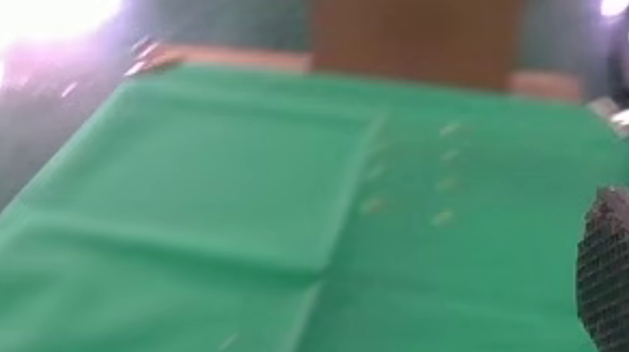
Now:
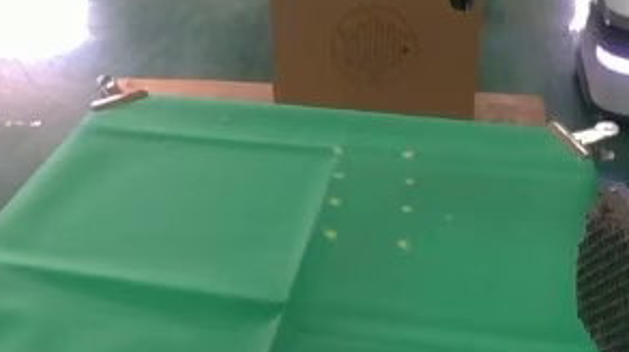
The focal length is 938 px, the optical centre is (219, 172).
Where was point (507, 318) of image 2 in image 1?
[547, 295]
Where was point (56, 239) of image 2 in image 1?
[92, 202]
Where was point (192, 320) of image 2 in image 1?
[228, 286]
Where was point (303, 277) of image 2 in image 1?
[342, 247]
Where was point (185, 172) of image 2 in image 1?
[222, 139]
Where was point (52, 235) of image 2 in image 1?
[88, 198]
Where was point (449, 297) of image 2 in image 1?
[488, 271]
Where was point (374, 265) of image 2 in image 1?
[412, 237]
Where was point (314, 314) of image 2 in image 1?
[351, 284]
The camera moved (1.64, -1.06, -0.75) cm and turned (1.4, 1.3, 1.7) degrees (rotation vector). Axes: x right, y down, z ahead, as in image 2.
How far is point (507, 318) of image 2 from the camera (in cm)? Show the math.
In image 1: (547, 295)
Lens distortion: small
Without the rotation = (547, 295) rotated by (-1.4, -1.3, -1.7) degrees = (528, 308)
Parallax in x = 528 - 507 = 21 px
Pixels from centre = 528 - 219 = 309 px
Depth = (focal length * move right - pixels from centre * move ahead) / parallax = (938 * 1.64 - 309 * (-0.75)) / 21 = (1538.32 - (-231.75)) / 21 = 1770.07 / 21 = 84.3 cm
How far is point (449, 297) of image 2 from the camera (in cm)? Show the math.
In image 1: (488, 271)
Lens distortion: small
Without the rotation = (488, 271) rotated by (-1.4, -1.3, -1.7) degrees = (469, 286)
Parallax in x = 469 - 449 = 20 px
Pixels from centre = 469 - 219 = 250 px
Depth = (focal length * move right - pixels from centre * move ahead) / parallax = (938 * 1.64 - 250 * (-0.75)) / 20 = (1538.32 - (-187.5)) / 20 = 1725.82 / 20 = 86.3 cm
